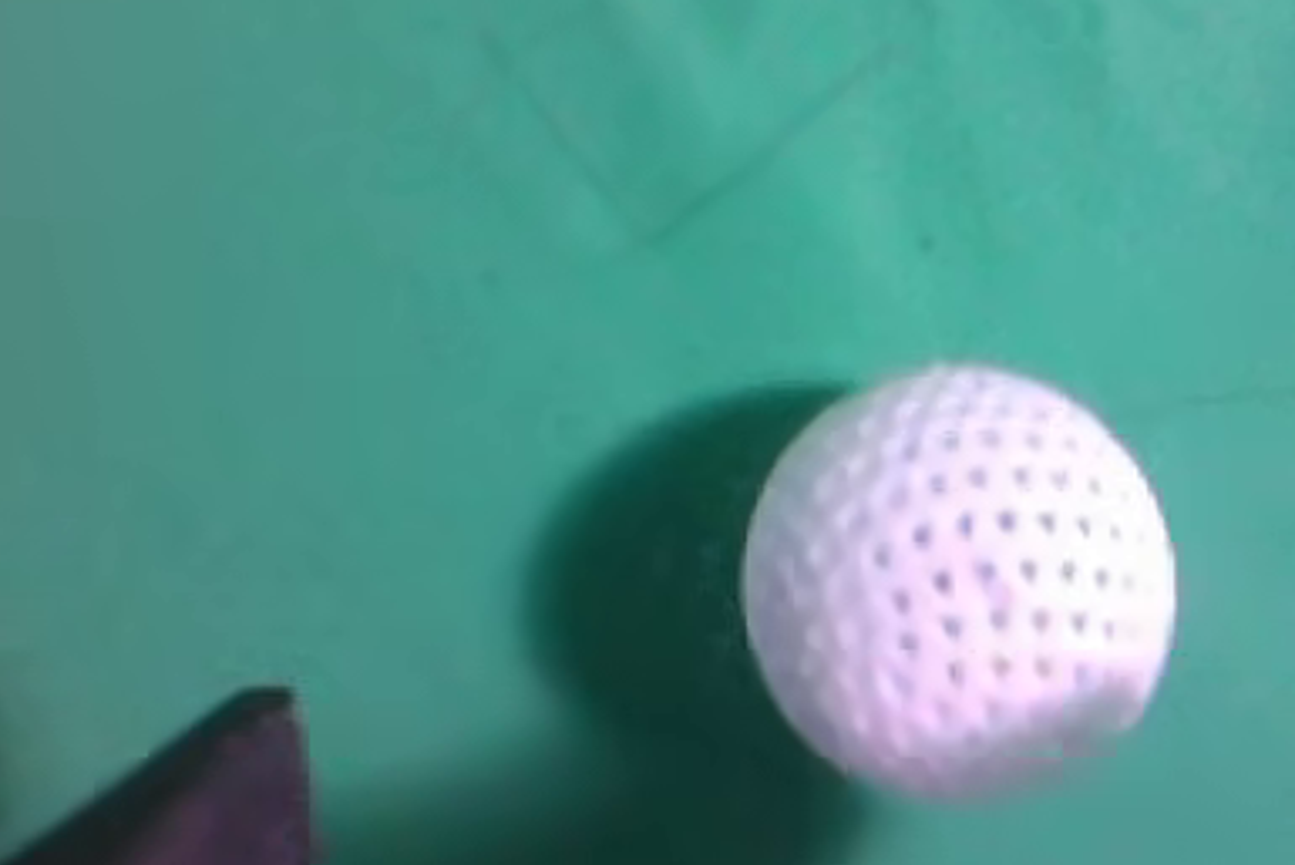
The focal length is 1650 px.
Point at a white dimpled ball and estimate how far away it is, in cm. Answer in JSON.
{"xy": [956, 557], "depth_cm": 14.5}
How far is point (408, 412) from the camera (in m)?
0.181
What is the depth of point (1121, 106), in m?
0.175
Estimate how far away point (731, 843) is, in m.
0.184
